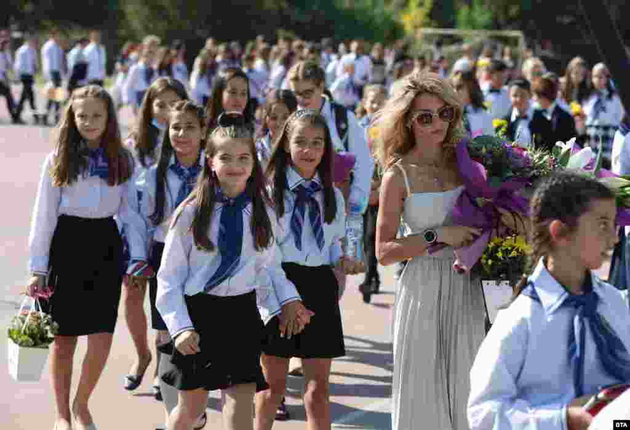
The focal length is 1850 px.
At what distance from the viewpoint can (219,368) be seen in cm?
796

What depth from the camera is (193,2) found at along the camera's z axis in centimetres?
7508

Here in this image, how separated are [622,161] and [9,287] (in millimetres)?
7030

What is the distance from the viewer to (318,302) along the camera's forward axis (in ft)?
30.0

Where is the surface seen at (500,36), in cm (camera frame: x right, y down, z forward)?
(795, -765, 7947)

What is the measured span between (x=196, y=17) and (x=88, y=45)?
109 ft

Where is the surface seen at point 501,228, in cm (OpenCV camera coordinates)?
(81, 6, 803)

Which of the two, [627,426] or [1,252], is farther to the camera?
[1,252]

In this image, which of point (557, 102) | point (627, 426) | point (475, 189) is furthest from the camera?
point (557, 102)

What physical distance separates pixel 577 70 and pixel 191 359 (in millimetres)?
17375

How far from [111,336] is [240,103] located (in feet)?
10.6

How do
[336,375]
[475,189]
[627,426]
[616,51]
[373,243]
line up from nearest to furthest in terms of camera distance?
[627,426], [475,189], [616,51], [336,375], [373,243]

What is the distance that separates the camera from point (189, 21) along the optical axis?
75.1 meters

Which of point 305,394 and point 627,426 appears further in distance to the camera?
point 305,394

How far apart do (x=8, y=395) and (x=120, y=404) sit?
709mm

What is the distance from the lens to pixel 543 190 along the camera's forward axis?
209 inches

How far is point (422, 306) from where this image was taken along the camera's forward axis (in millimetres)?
7956

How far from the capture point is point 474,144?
26.8 ft

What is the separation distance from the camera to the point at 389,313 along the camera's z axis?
1509cm

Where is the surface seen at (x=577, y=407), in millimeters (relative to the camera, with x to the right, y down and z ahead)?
(708, 519, 5001)

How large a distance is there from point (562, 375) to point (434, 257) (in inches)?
112

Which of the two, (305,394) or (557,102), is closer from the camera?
(305,394)

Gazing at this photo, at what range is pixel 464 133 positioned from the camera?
27.2 ft
